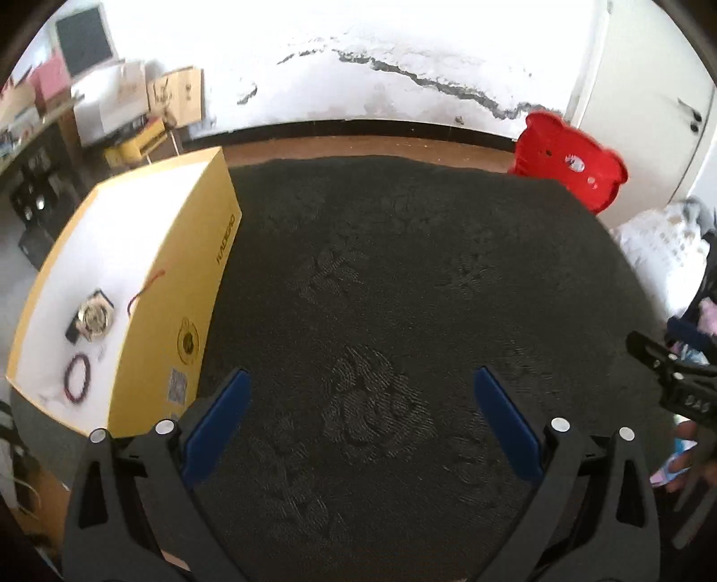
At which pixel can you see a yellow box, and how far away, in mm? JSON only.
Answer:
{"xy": [179, 277], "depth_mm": 192}

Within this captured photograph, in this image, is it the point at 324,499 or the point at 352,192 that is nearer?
the point at 324,499

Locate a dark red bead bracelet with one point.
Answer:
[77, 378]

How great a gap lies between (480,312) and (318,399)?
0.596 feet

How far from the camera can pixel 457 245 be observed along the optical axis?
0.319 meters

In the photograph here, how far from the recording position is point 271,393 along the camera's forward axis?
8.50 inches

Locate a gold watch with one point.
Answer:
(93,318)

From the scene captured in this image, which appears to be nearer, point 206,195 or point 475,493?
point 475,493

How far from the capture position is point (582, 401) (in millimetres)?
204

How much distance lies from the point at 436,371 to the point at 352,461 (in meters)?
0.107

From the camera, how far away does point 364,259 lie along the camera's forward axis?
11.87 inches

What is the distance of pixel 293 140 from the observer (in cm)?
139.3

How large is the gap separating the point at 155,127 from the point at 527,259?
1.503 metres

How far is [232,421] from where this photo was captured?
91mm

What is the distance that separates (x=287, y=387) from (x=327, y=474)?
8.1cm

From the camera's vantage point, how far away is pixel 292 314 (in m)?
0.261

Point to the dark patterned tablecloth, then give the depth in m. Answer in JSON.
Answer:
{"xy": [403, 291], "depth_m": 0.279}

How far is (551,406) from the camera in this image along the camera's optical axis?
20.6 centimetres

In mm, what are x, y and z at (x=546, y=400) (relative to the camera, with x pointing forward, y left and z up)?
(210, -184, -109)

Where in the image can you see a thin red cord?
(145, 288)

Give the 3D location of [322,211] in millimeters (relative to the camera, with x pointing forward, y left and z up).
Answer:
(346, 48, 102)

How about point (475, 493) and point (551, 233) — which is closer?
point (475, 493)
